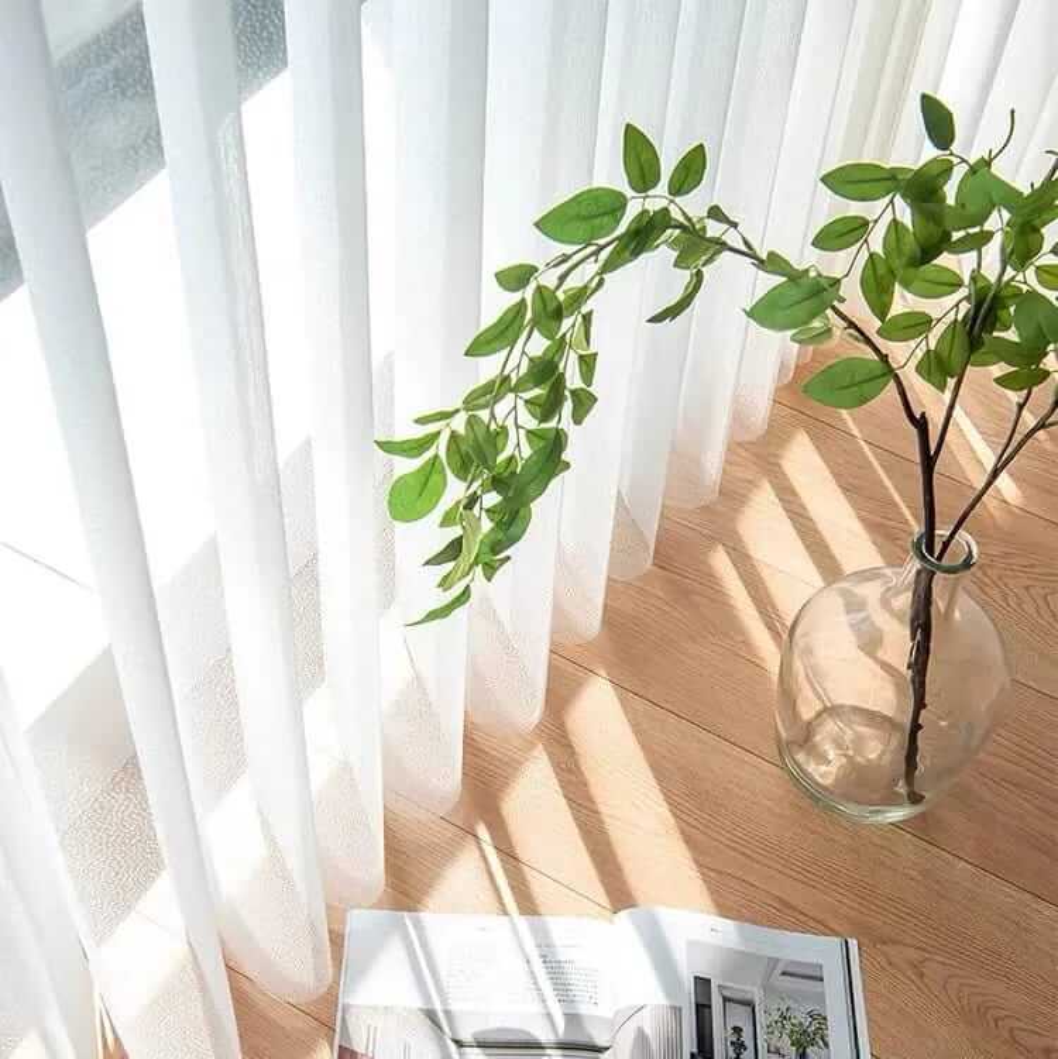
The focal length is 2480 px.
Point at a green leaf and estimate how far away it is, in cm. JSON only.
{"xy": [849, 382], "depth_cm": 183.2}
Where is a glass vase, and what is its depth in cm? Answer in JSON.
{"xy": [889, 684], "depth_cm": 217.4}
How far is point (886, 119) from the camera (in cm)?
255.4
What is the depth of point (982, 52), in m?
2.561
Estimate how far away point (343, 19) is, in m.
1.609
